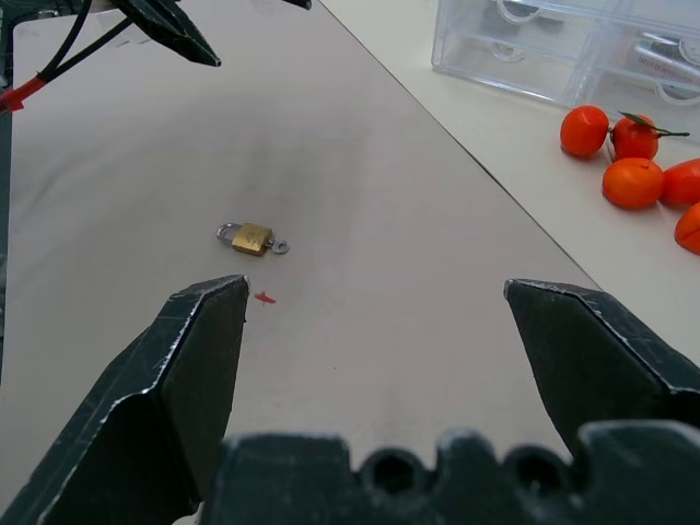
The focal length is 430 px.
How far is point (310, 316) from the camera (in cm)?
28.4
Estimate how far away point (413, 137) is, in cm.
41.3
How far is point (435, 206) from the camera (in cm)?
35.3
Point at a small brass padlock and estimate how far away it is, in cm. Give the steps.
Pixel: (252, 240)
Edges: (218, 230), (288, 248)
Size in the image = √((288 - 218)² + (248 - 230)²) = 72 px
Actual size ≈ 5.7 cm
Distance from the camera = focal length × actual size / size in the image = 430 × 5.7 / 72 = 34.0 cm
